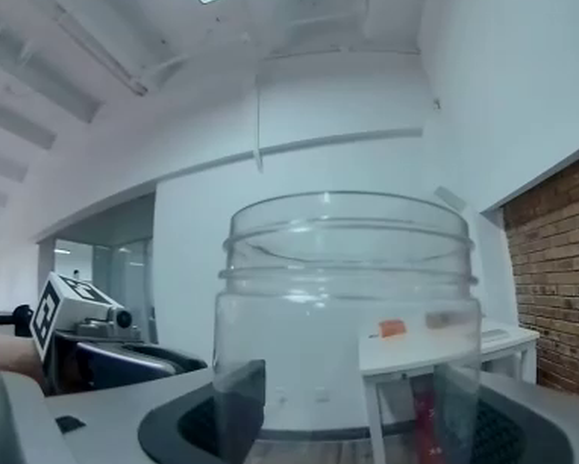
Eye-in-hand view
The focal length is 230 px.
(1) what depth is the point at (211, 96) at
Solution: Roughly 1.941 metres.
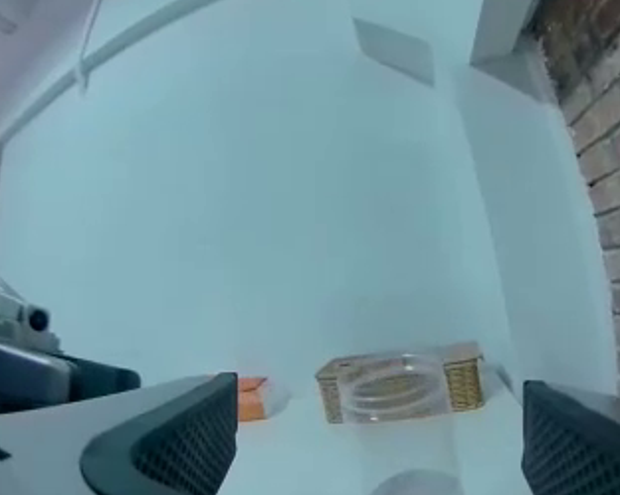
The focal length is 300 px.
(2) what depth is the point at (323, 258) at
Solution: Roughly 0.717 metres.
